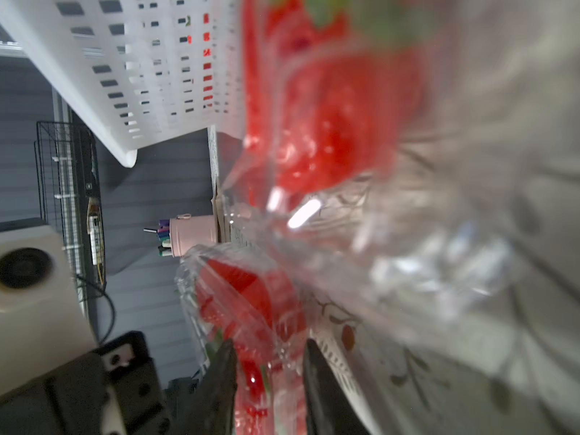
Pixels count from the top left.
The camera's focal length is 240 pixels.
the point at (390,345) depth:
7.2 centimeters
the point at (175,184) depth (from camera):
69.3 centimeters
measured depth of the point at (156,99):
15.5 centimeters
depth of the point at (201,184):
71.6 centimeters
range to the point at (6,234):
9.7 centimeters
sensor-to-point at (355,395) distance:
6.9 centimeters
